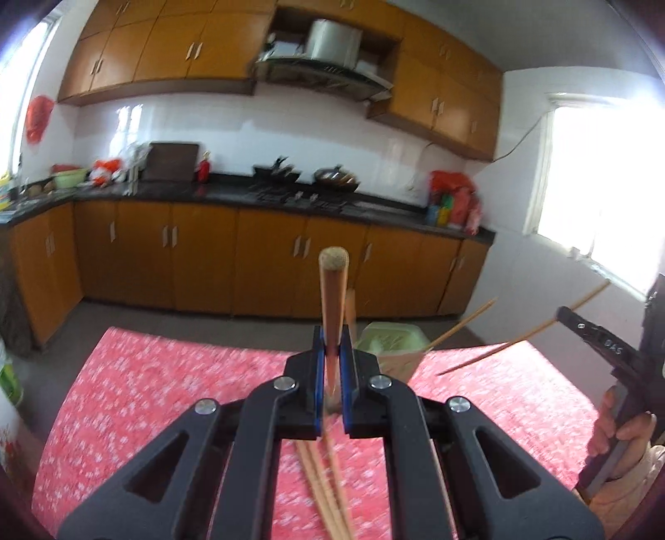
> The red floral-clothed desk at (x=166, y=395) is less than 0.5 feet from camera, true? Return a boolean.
false
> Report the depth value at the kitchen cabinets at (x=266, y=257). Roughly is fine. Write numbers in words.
five feet
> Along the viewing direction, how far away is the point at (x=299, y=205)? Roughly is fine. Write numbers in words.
five feet
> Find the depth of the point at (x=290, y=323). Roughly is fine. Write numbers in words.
five feet
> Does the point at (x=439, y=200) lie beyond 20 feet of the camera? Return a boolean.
false
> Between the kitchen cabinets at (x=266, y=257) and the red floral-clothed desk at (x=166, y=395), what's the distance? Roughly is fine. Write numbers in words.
four feet
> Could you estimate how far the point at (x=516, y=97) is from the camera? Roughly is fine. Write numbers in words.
five feet
